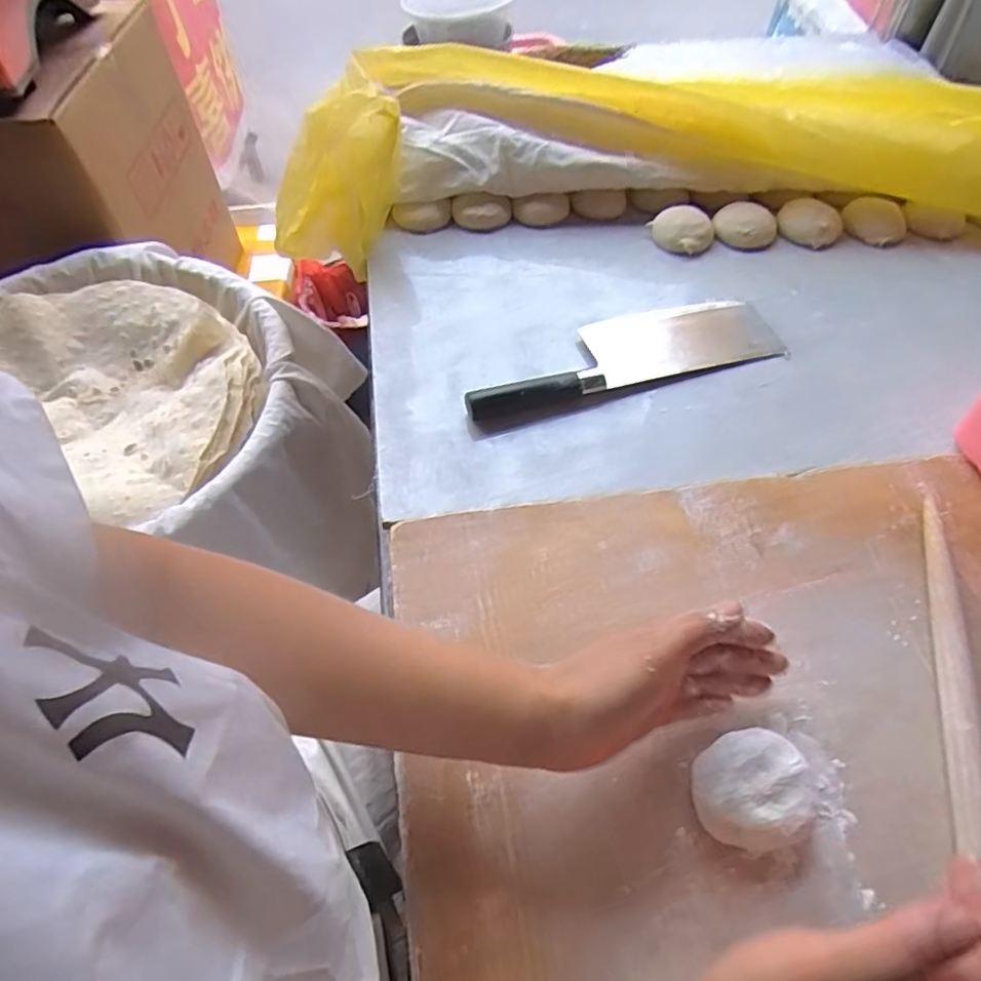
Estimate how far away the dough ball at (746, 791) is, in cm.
34.1
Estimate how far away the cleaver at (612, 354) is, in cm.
55.0
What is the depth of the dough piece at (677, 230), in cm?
65.2
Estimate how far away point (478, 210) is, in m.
0.658
